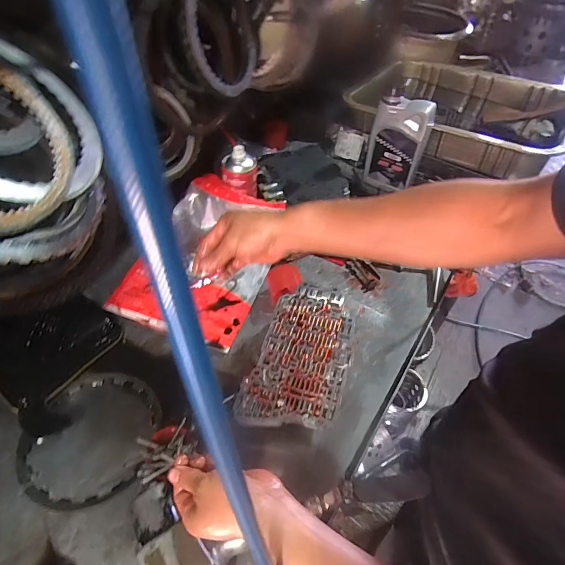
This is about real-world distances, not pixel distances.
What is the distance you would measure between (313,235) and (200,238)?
0.394 metres

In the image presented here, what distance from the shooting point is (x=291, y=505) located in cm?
35.3

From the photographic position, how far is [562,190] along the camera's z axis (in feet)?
1.017

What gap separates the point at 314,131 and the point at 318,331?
65.1 cm

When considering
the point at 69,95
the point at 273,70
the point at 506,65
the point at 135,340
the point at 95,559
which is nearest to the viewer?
the point at 69,95

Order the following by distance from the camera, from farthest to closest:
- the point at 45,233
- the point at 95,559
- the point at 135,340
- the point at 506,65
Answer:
the point at 506,65 → the point at 135,340 → the point at 95,559 → the point at 45,233

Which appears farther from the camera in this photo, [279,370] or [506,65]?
[506,65]

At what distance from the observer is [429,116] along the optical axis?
706 mm

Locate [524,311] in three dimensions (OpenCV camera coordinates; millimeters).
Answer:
(1003, 121, 1535)

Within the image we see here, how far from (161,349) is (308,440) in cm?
28.8

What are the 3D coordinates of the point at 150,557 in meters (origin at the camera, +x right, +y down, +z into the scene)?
(-0.143, 0.298, 0.401)

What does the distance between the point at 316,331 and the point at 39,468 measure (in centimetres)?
43.7

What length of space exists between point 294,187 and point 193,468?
57.5 cm

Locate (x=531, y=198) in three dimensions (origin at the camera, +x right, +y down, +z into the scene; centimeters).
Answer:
(22.9, -7.8, 34.2)

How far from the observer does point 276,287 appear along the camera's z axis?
66.7 centimetres

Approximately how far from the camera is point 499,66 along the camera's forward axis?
1146 millimetres

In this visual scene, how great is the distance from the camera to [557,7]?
1.057 meters

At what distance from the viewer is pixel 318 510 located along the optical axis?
0.447 m

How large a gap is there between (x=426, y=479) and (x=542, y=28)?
128.6 centimetres

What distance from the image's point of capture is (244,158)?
68.6 cm

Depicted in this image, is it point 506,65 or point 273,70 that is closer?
point 273,70

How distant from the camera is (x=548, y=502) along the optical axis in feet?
0.764

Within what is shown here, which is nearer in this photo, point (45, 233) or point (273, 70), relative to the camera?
point (45, 233)
